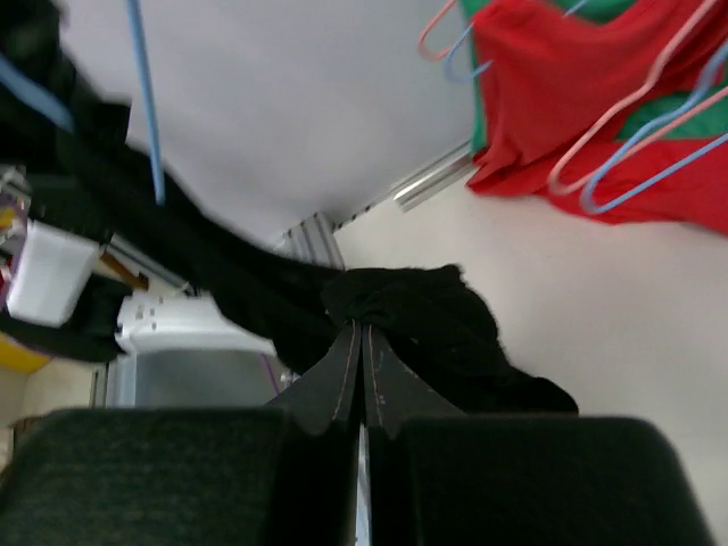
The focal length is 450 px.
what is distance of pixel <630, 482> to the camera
3.0 centimetres

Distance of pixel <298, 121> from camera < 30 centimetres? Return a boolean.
false

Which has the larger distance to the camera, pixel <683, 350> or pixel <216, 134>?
pixel <216, 134>

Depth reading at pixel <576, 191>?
57.9 centimetres

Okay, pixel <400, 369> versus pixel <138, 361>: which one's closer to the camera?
pixel <400, 369>

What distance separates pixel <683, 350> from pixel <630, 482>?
53.6 centimetres

